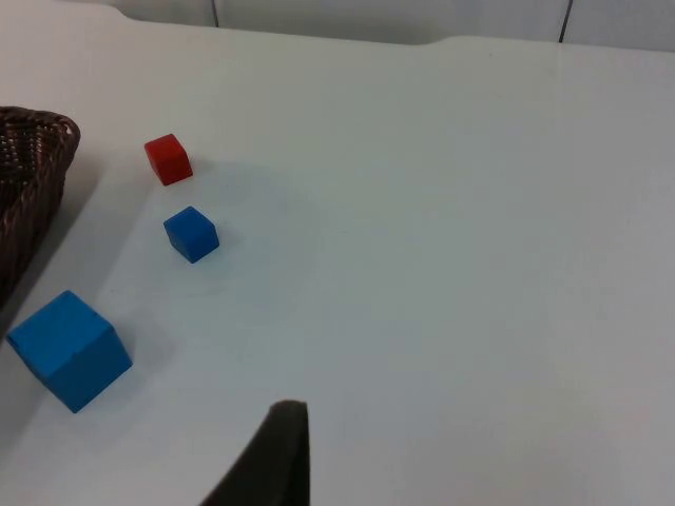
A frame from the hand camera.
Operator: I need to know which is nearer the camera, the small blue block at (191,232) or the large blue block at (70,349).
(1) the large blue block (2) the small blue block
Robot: 1
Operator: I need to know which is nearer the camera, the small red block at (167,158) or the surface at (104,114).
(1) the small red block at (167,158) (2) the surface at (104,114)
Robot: 1
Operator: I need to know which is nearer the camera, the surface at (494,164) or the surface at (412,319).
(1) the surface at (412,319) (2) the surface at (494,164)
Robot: 1
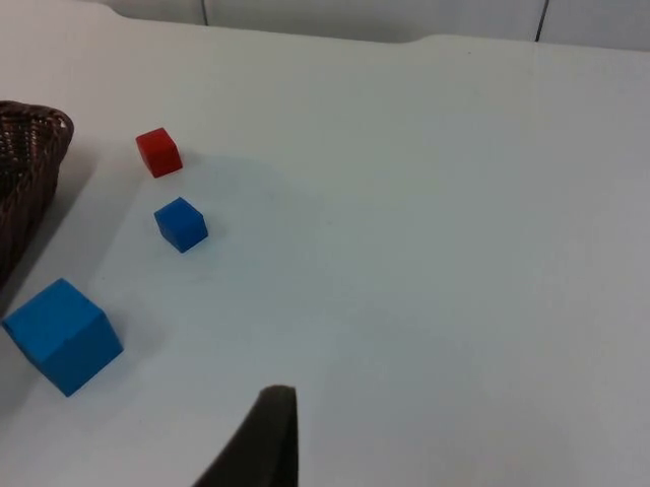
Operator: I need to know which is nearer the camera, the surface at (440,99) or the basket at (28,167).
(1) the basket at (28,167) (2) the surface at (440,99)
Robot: 1
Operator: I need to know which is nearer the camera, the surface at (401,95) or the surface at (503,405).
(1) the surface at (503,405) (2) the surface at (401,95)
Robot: 1
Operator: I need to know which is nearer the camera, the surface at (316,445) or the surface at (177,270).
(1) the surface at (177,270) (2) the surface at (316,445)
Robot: 2
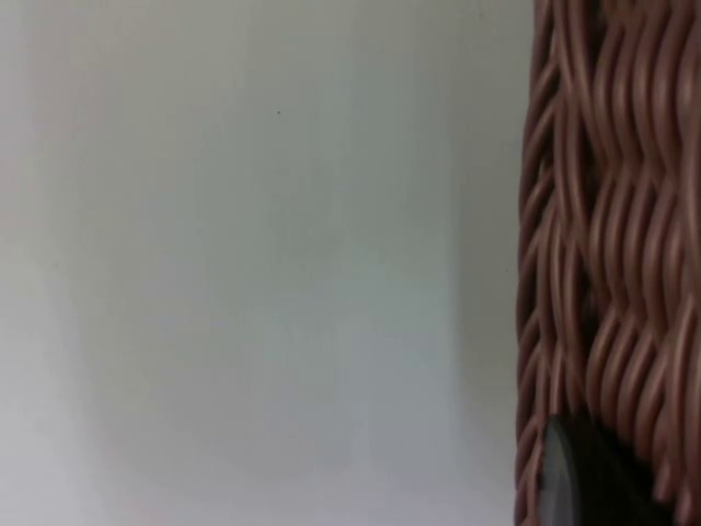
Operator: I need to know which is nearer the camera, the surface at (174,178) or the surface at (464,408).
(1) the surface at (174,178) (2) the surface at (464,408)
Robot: 1
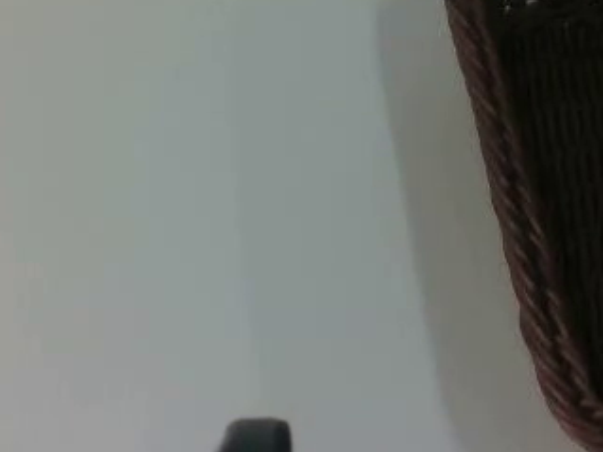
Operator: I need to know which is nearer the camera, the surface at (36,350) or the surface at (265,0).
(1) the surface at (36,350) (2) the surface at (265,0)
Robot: 1
